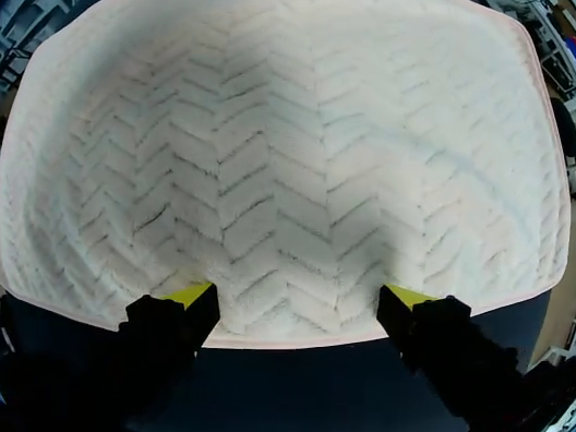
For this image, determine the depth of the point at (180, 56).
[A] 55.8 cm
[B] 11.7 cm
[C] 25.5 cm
B
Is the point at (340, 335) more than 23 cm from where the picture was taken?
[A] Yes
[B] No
B
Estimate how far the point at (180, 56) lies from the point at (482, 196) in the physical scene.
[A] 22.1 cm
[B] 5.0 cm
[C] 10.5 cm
A
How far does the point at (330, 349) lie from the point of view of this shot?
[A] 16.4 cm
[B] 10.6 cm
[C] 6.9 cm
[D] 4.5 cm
B
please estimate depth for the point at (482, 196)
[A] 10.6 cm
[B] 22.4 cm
A
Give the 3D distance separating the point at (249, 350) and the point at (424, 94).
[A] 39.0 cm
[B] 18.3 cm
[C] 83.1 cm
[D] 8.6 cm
B
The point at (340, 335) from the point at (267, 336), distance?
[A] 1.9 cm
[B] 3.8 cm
B
